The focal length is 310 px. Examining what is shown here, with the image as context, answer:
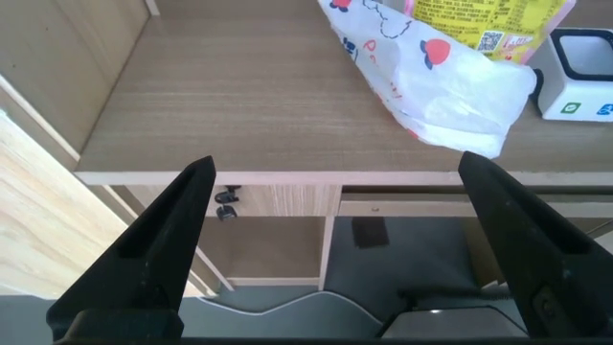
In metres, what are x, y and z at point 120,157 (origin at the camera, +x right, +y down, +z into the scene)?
(-0.213, -0.023, 0.357)

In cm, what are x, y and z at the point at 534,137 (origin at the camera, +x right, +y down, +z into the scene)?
(28.8, -5.1, 38.9)

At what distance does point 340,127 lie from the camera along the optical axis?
0.385 metres

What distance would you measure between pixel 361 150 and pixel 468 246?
0.812 meters

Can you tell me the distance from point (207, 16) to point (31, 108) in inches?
12.47

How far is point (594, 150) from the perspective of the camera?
38.1 cm

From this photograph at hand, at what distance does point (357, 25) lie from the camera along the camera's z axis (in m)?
0.346

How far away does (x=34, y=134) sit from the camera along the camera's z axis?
0.307 metres

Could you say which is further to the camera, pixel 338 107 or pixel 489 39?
pixel 338 107

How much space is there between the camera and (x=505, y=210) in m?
0.098

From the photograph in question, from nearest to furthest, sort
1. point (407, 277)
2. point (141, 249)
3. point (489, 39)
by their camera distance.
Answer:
point (141, 249)
point (489, 39)
point (407, 277)

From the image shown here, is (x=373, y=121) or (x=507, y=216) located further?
(x=373, y=121)

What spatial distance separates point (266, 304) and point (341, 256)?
268 mm

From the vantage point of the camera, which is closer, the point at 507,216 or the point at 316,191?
the point at 507,216

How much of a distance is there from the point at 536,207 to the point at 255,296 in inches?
36.30

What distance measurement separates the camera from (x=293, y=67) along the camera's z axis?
447mm

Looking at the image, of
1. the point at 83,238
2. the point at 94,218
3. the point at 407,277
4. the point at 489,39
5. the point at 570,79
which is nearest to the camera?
the point at 489,39

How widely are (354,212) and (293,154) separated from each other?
160mm

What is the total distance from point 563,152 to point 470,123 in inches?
6.35

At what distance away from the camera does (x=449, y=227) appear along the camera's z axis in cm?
104.3

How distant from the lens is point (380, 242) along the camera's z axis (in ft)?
3.315

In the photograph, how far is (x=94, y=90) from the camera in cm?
38.4

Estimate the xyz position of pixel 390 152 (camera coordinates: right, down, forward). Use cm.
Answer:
(9.9, -2.9, 36.6)
